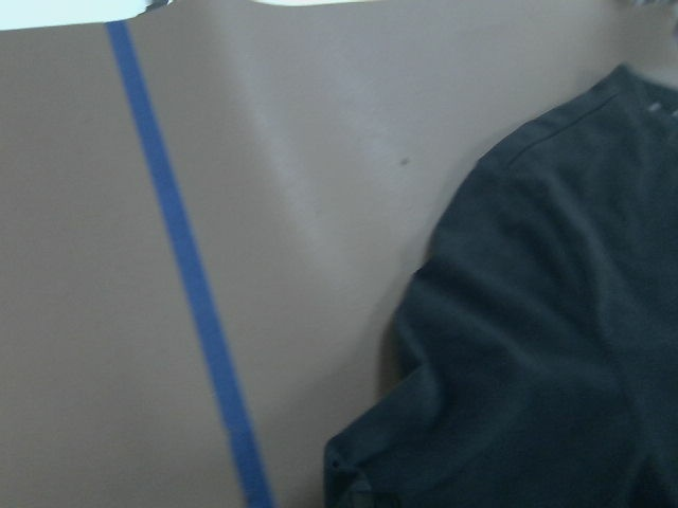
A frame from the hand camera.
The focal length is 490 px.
[request] What is the depth value of the surface at (55, 336)? Measure in cm. Format: JSON
[reply] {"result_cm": 20.9}
[request] What is the depth value of the surface at (234, 162)? Measure in cm. Format: JSON
[reply] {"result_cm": 27.1}
[request] What is the depth value of the surface at (457, 150)? Measure in cm. Format: JSON
[reply] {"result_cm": 31.5}
[request] What is the depth value of the surface at (29, 486)? Measure in cm. Format: JSON
[reply] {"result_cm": 18.6}
[request] What is the depth value of the surface at (255, 464)? Measure in cm. Format: JSON
[reply] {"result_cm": 21.2}
